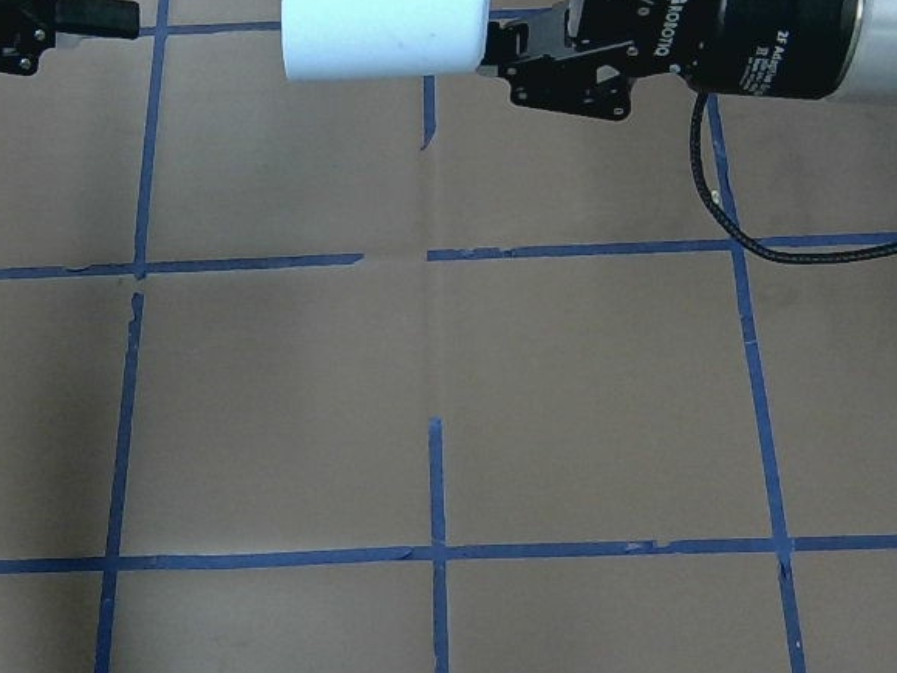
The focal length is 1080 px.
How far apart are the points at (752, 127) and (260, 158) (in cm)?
41.9
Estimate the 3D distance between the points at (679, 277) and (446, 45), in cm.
46.4
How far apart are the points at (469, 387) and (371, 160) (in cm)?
22.0
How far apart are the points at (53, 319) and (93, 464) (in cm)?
13.0
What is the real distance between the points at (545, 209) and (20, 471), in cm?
46.4
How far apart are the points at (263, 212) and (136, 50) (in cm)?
21.2
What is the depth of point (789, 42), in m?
0.443
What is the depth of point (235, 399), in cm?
84.3
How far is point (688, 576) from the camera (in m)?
0.769
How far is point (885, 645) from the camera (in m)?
0.743
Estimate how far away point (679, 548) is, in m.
0.776
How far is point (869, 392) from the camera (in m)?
0.814
